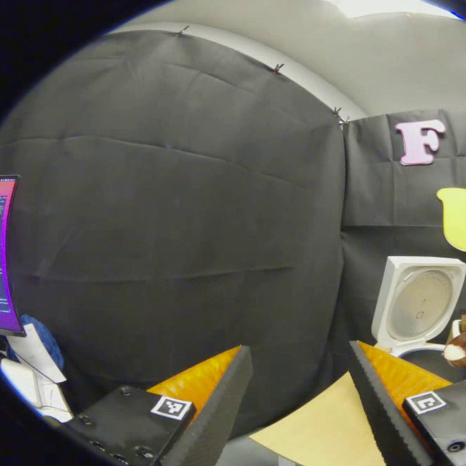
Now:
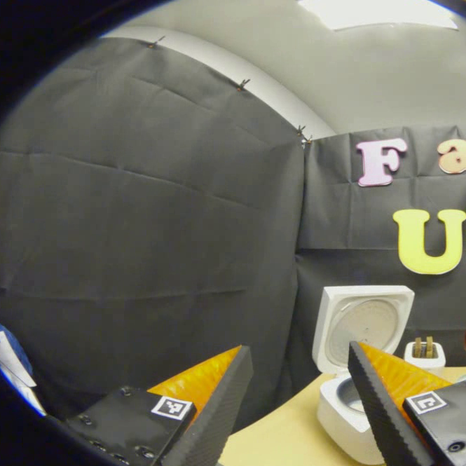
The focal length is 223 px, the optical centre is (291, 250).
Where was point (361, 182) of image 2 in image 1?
[403, 161]
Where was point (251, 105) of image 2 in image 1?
[288, 88]
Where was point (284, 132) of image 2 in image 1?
[322, 114]
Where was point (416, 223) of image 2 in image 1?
[459, 202]
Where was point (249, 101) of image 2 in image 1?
[285, 85]
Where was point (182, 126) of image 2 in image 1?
[220, 111]
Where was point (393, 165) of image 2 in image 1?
[433, 145]
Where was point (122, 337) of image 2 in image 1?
[169, 313]
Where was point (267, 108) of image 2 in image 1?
[302, 89]
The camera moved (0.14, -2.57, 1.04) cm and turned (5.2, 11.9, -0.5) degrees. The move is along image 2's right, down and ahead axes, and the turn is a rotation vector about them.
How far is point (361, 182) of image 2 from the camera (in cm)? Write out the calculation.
Same point in image 1: (403, 161)
Lens distortion: too large to triangulate
Depth ≈ 128.0 cm
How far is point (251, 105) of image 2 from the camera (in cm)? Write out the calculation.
Same point in image 1: (288, 88)
Lens distortion: too large to triangulate
Depth ≈ 104.1 cm
